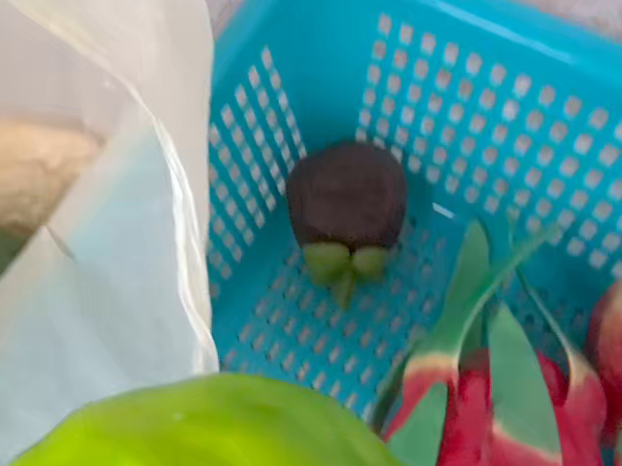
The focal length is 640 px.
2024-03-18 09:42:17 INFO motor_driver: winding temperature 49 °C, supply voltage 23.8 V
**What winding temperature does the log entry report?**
49 °C

**Compare the depth of the teal basket at (537, 111) and the dragon fruit at (508, 438). Which is farther?**
The teal basket.

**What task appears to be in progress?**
Fruit appears to be being sorted or placed into a basket.

**Report the depth value at the mangosteen at (343, 200). [cm]**
Roughly 30.2 cm.

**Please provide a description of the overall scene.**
A perforated plastic basket holds a dark, round fruit with a green cap. Red fruit with long green scales is visible at the lower right, and a bright green object lies in the foreground. A whitish, translucent bag occupies the left side of the view.

**How far back from the lens is the spot at pixel (318, 49), in cm?**
Roughly 30.1 cm.

**What's the depth of the spot at pixel (274, 45) in this frame, in cm?**
Roughly 28.2 cm.

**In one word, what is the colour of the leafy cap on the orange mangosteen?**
Green (the mangosteen is dark purple, not orange).

